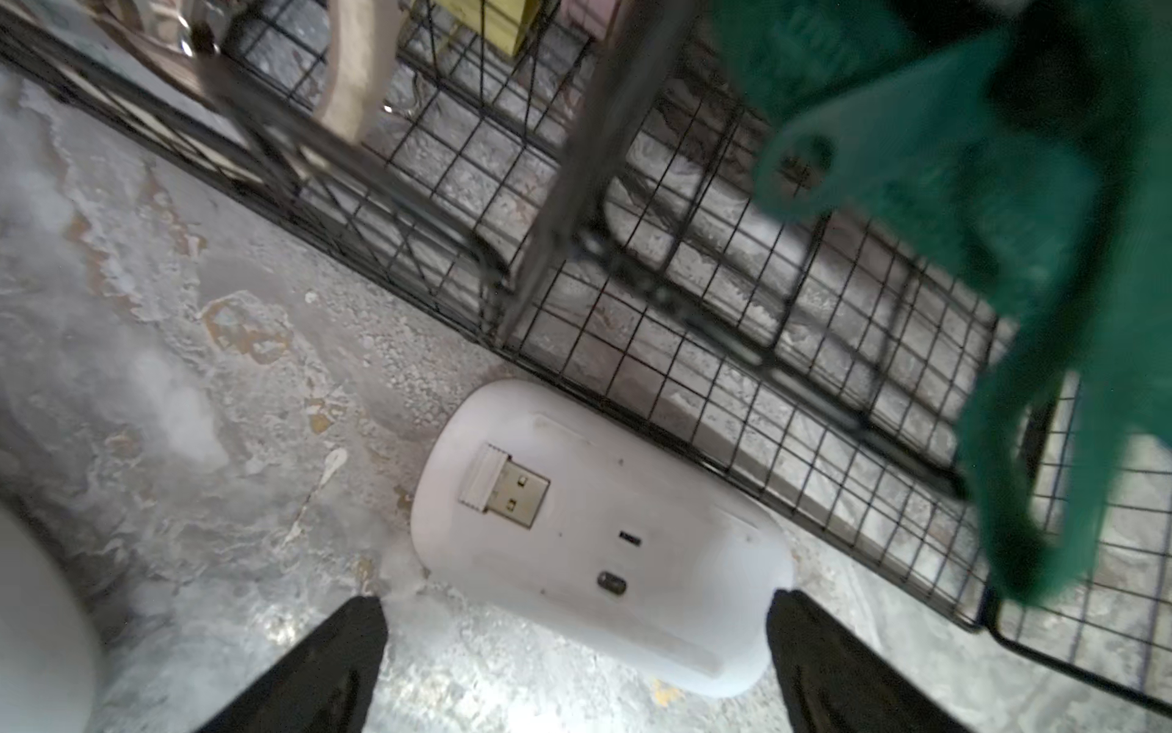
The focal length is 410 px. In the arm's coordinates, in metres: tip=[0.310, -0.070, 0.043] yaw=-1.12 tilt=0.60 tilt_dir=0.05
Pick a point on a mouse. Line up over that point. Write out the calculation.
Mouse: at (590, 532)
Spot straight below the gripper: (569, 593)
Error right in the picture ≈ 0.006 m
Error up in the picture ≈ 0.014 m
Picture right, in the arm's axes = (cos(yaw), sin(yaw)) = (cos(-1.12), sin(-1.12)) = (0.436, -0.900)
Picture up, in the arm's axes = (-sin(yaw), cos(yaw)) = (0.900, 0.436)
Move = error right × picture right + error up × picture up = 0.006 × (0.436, -0.900) + 0.014 × (0.900, 0.436) = (0.015, 0.001) m
Target = tip + move = (0.310, -0.070) + (0.015, 0.001) = (0.325, -0.069) m
Length of the move = √(0.015² + 0.001²) = 0.015 m
Lined up to begin with (within 0.02 m)? 0.015 < 0.02, so yes
